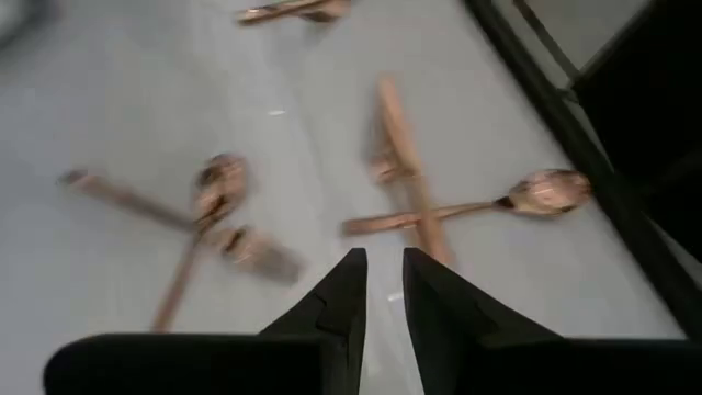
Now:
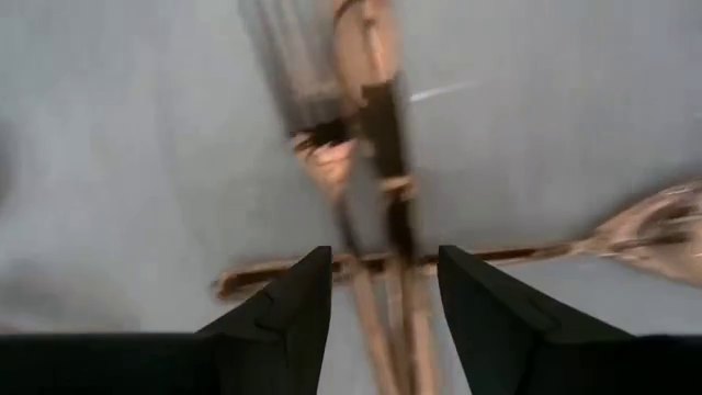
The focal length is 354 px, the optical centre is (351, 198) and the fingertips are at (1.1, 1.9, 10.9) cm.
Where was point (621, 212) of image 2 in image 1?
[511, 186]
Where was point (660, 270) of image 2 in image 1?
[535, 208]
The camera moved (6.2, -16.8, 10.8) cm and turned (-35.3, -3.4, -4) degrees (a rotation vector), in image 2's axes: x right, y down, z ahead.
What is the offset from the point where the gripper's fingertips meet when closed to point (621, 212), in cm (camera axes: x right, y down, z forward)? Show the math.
In image 1: (511, 186)
Lens distortion: small
Without the rotation = (511, 186) rotated by (35.3, 3.4, 4) degrees = (591, -59)
Shift in y = -59 - 212 = -271 px
Pixels from centre = -59 - 198 = -257 px
Depth = (focal length · move down - pixels from centre · move ahead) / shift = (354 · (-16.8) - (-257) · 10.8) / (-271) = (-5947.2 - (-2775.6)) / (-271) = -3171.6 / (-271) = 11.7 cm
Right of the camera = (x - centre x) · depth / focal length = (621 - 351) · 11.7 / 354 = 8.9 cm
Down from the camera = (y - centre y) · depth / focal length = (212 - 198) · 11.7 / 354 = 0.5 cm
From the fingertips = (right, down, depth) - fingertips = (8.9, 0.5, 11.7) - (1.1, 1.9, 10.9) = (7.8, -1.4, 0.8) cm
Between the fingers? no
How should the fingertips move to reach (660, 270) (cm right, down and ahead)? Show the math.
In image 1: (535, 208)
Lens distortion: small
Without the rotation = (535, 208) rotated by (35.3, 3.4, 4) degrees = (609, -24)
Shift in y = -24 - 270 = -294 px
Pixels from centre = -24 - 198 = -222 px
Depth = (focal length · move down - pixels from centre · move ahead) / shift = (354 · (-16.8) - (-222) · 10.8) / (-294) = (-5947.2 - (-2397.6)) / (-294) = -3549.6 / (-294) = 12.1 cm
Right of the camera = (x - centre x) · depth / focal length = (660 - 351) · 12.1 / 354 = 10.6 cm
Down from the camera = (y - centre y) · depth / focal length = (270 - 198) · 12.1 / 354 = 2.5 cm
From the fingertips = (right, down, depth) - fingertips = (10.6, 2.5, 12.1) - (1.1, 1.9, 10.9) = (9.5, 0.6, 1.2) cm
Between the fingers? no
